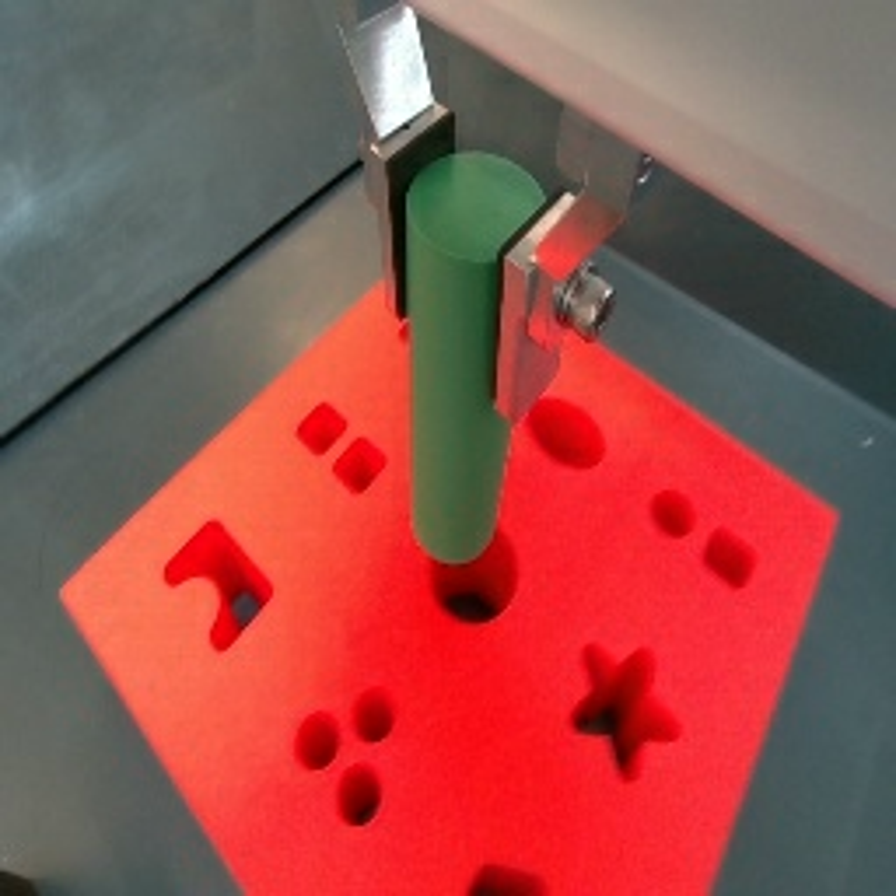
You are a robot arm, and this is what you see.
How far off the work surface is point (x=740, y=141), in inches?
It's 8.2 in up.

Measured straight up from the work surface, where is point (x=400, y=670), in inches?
Its height is 1.9 in.

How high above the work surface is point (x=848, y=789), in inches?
It's 0.0 in up.

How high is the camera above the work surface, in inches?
It's 9.6 in up.

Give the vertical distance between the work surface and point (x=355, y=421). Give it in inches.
It's 1.9 in up.

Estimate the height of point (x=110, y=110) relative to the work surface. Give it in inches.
Its height is 2.7 in.

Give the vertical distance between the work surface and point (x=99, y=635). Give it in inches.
Its height is 2.0 in.

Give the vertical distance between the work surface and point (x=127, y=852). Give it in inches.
Its height is 0.0 in.

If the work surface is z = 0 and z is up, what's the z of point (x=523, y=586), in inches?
Its height is 1.9 in.

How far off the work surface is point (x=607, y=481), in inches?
It's 1.9 in up.

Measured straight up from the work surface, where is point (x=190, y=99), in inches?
Its height is 2.3 in.

